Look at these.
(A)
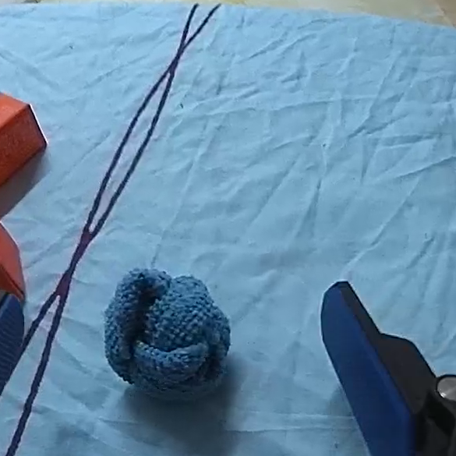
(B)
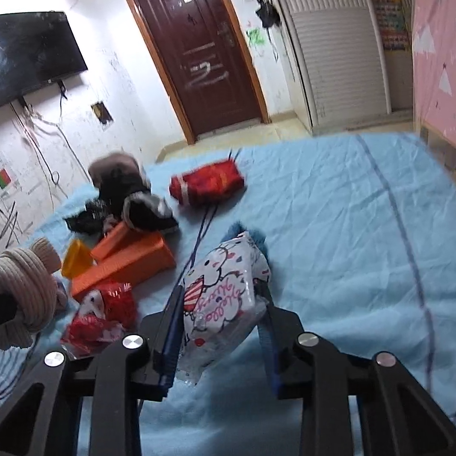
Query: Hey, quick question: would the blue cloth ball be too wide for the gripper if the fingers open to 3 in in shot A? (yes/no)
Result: No
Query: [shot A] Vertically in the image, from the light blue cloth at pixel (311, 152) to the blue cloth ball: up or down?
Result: down
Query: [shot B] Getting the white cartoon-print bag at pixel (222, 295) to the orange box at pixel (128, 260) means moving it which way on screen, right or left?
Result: left
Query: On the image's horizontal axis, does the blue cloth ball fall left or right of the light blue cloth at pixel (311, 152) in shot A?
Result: left
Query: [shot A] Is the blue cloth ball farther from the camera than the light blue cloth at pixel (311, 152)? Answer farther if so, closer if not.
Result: closer
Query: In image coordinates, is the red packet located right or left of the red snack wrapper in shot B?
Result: right
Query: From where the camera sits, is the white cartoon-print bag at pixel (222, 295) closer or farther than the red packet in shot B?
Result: closer
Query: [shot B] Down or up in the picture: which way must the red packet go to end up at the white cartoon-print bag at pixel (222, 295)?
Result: down
